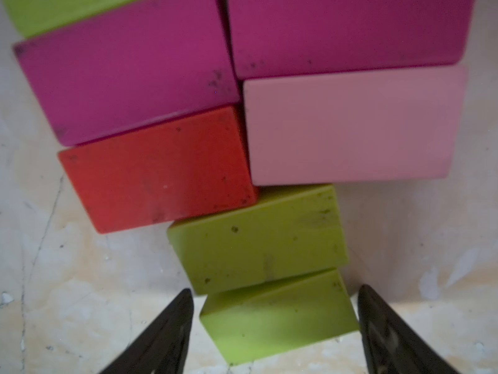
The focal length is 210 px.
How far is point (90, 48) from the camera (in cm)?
5.9
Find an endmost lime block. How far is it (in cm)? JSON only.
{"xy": [277, 318], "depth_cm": 8.4}
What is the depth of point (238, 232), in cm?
7.3
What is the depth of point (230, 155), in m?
0.066
